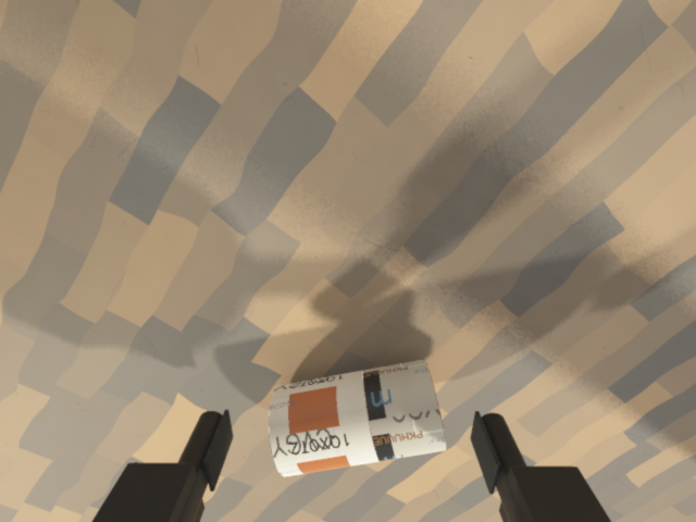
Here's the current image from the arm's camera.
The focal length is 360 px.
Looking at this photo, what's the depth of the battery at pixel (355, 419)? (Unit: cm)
It's about 12.6cm away.
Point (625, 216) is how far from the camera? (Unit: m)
Maybe 0.127m.
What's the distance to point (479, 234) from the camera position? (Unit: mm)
The depth is 129mm.
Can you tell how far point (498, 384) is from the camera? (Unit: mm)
I'd estimate 158mm.
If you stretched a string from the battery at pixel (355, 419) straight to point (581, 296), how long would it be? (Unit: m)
roughly 0.098m
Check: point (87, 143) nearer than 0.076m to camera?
Nope
